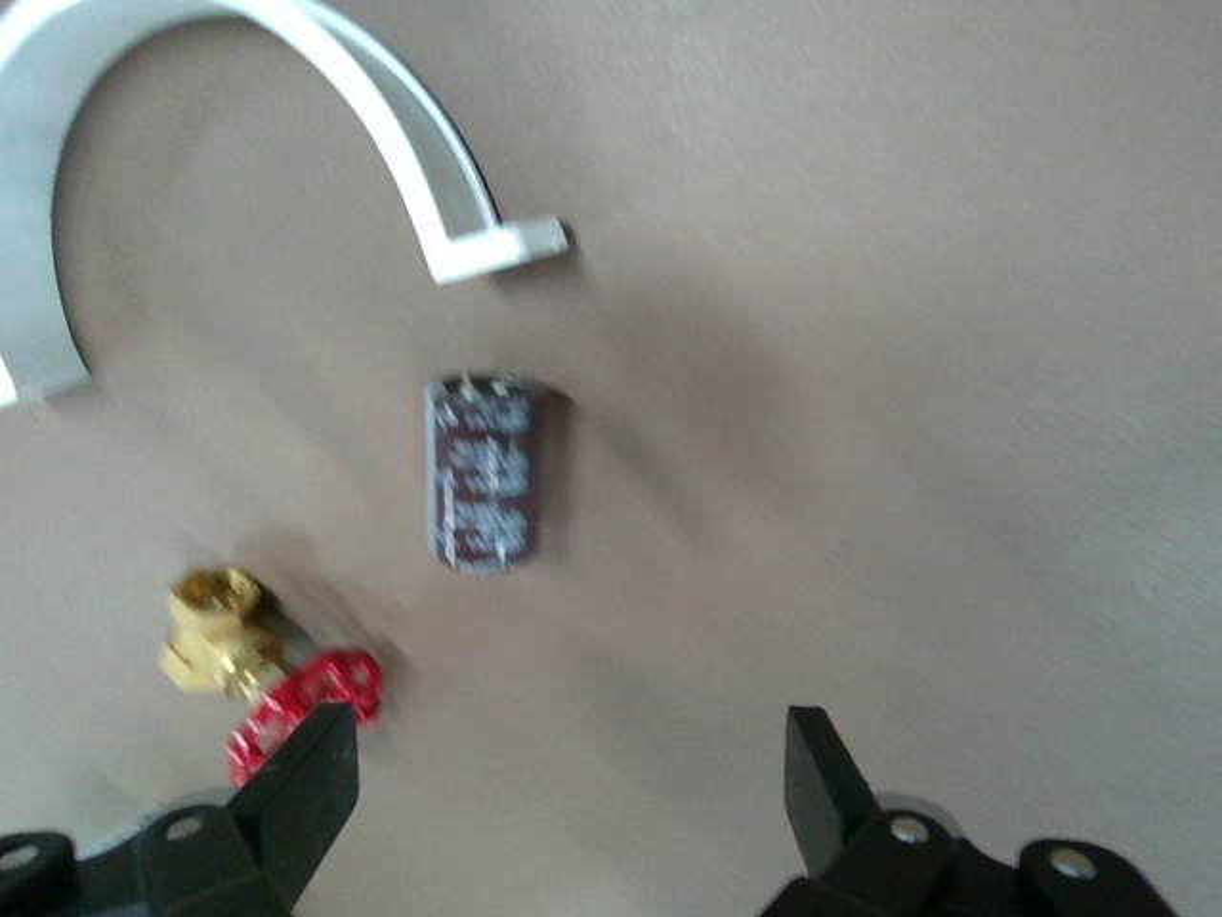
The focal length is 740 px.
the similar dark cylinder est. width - 28 mm.
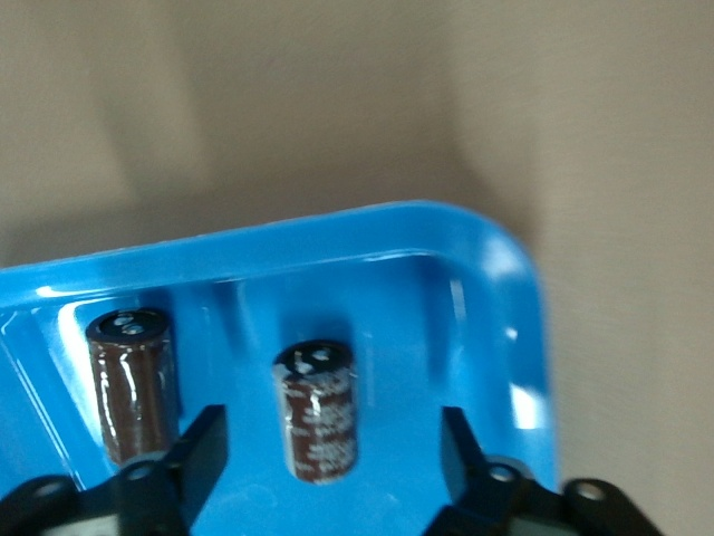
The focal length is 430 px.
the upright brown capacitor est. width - 28 mm.
